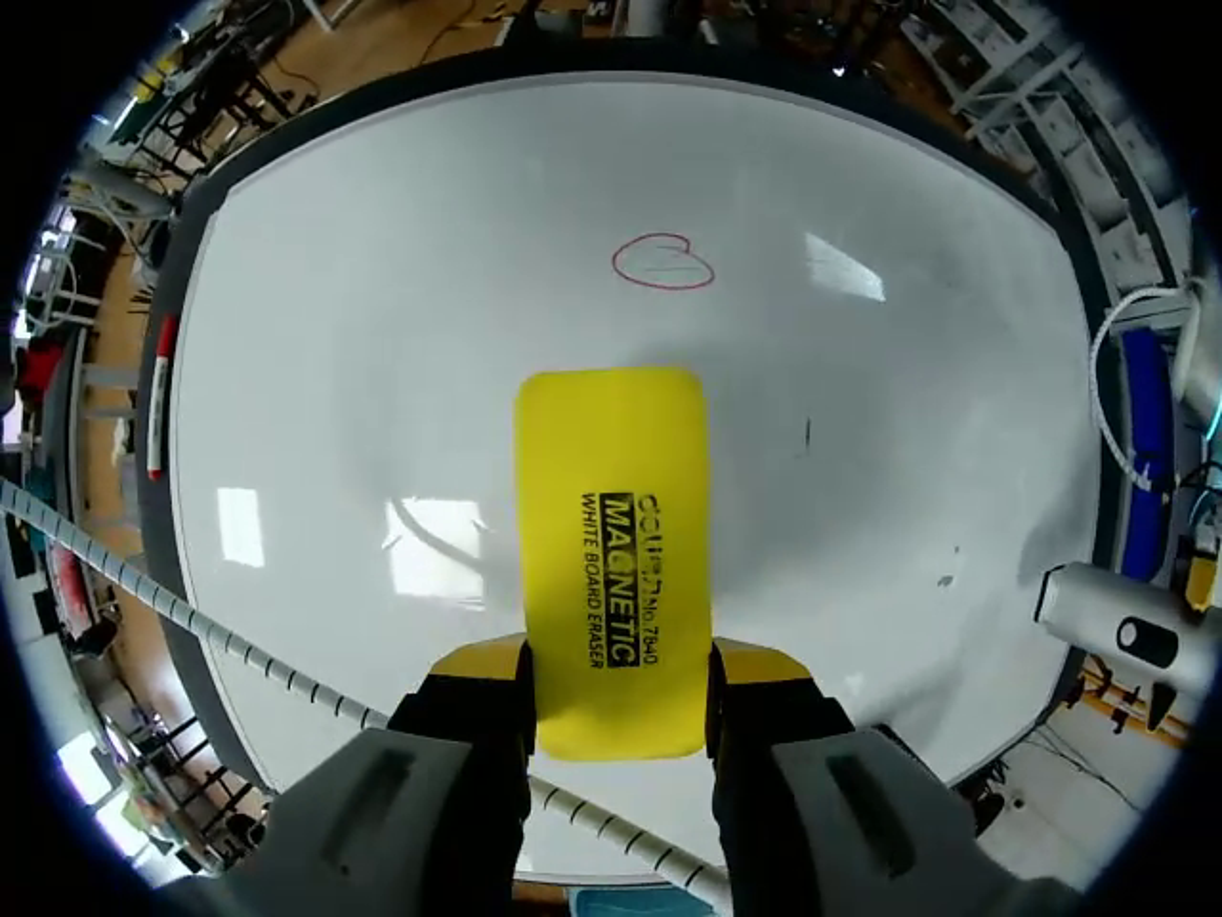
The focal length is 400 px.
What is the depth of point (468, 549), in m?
0.176
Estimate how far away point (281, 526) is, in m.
0.172
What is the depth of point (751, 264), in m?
0.173
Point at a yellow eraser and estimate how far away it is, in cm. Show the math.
Location: (613, 440)
Opposite edges: (524, 568), (707, 560)
Size in pixels = sqrt((707 - 524)**2 + (568 - 560)**2) = 183 px
True size ~ 4.2 cm
Distance = focal length * true size / size in pixels = 400 * 4.2 / 183 = 9.2 cm
